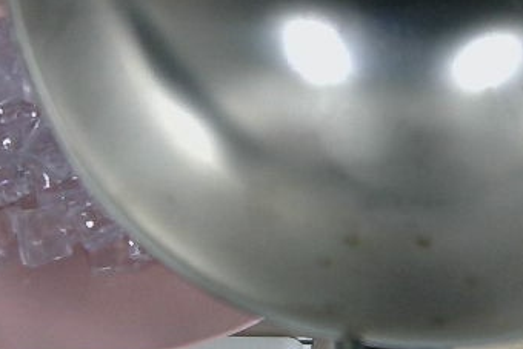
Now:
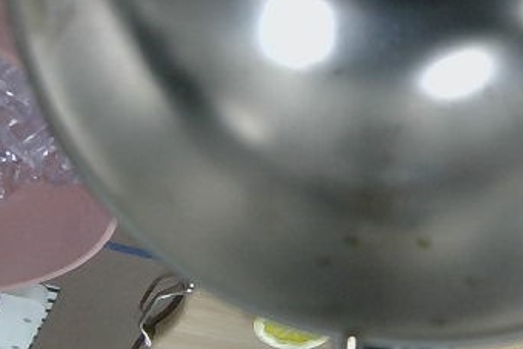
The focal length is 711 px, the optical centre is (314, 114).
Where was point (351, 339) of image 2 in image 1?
moved
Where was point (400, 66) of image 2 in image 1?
moved
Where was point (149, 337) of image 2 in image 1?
out of view
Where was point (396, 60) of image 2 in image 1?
moved
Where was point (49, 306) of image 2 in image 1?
out of view
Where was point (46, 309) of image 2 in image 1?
out of view
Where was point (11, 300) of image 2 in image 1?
out of view
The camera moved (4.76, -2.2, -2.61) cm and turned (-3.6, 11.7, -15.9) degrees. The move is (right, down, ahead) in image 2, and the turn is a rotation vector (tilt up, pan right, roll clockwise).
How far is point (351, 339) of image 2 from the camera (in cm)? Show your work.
In image 1: it moved, so can't triangulate
Depth ≈ 9.6 cm
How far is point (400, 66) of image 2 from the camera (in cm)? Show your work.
In image 1: it moved, so can't triangulate
Depth ≈ 10.5 cm
